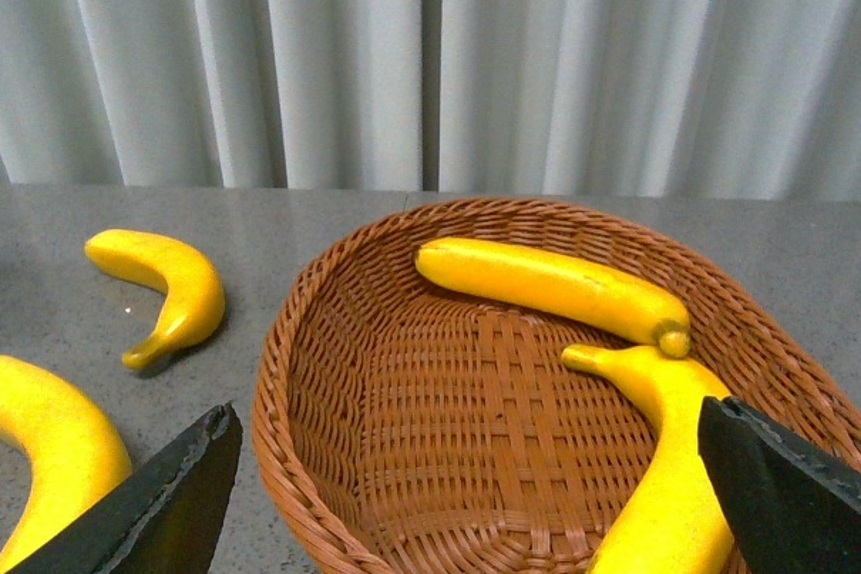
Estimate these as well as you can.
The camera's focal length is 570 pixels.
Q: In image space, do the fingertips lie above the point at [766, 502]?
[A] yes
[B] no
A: A
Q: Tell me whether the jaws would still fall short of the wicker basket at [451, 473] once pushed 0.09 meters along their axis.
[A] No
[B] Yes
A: B
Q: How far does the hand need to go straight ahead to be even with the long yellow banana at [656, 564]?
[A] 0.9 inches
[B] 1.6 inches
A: B
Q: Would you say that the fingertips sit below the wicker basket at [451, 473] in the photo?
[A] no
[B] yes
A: A
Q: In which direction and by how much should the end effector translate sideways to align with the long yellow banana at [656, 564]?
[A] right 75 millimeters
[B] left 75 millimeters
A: A
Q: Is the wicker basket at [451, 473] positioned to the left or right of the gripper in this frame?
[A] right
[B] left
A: A
